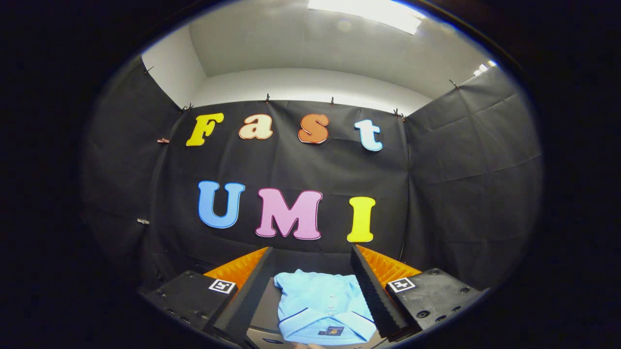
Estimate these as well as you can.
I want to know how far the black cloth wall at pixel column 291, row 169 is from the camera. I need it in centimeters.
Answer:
90.2
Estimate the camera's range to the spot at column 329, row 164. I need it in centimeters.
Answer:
92.8
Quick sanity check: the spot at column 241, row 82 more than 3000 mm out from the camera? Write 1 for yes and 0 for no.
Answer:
0
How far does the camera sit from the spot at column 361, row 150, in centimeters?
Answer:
96.9
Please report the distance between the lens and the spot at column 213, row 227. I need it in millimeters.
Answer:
748
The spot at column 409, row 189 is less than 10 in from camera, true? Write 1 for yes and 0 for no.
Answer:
0
